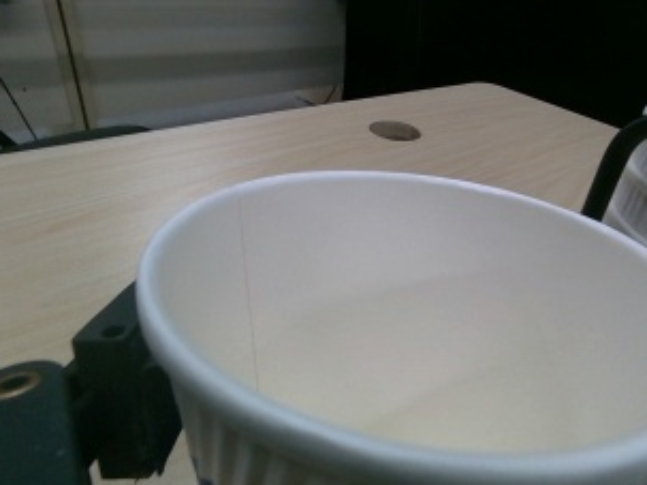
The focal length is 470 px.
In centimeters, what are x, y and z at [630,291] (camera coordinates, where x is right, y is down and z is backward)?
(5.5, 0.9, -7.8)

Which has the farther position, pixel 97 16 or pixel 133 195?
pixel 97 16

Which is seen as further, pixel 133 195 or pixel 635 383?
pixel 133 195

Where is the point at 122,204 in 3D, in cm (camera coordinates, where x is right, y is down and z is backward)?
(-12.1, -2.3, -28.9)

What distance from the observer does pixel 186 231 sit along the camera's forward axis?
80mm

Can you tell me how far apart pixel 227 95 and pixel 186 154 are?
55.46 inches

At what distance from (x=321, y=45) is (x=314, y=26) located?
0.079 meters

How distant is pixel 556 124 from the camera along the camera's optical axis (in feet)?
1.573

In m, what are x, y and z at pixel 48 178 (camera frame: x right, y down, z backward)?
(-0.176, -0.041, -0.308)

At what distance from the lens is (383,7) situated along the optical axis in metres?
1.354

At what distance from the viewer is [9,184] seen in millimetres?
298

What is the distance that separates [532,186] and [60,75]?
137.9 centimetres

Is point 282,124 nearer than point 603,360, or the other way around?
point 603,360

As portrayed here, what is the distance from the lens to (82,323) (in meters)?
0.208

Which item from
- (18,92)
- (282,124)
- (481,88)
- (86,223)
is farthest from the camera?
(18,92)

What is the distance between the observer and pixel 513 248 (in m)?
0.100

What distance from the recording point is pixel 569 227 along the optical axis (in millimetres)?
93

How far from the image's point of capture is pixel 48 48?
1.272 m

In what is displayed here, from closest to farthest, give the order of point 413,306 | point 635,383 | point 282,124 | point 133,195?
point 635,383
point 413,306
point 133,195
point 282,124

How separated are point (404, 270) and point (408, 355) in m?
0.020

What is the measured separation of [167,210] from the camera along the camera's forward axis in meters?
0.286

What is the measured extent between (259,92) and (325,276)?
1746 mm

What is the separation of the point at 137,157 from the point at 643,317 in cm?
33.5
